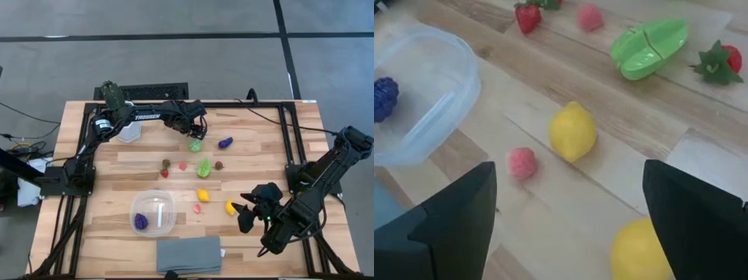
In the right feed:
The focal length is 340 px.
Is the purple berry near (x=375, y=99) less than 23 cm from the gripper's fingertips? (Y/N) N
